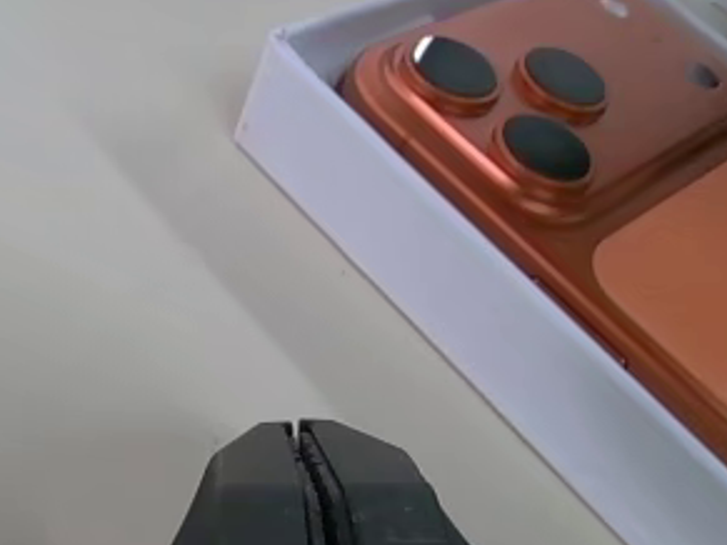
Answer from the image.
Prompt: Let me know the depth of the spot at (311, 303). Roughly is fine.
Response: 14 centimetres from the camera.

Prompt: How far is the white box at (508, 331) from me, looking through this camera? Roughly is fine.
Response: Approximately 14 centimetres.

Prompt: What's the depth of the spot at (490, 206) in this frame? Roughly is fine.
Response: The camera is 14 centimetres from the spot at (490, 206).

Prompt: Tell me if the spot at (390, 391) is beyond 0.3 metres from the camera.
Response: no

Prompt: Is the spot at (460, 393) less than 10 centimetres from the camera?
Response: no

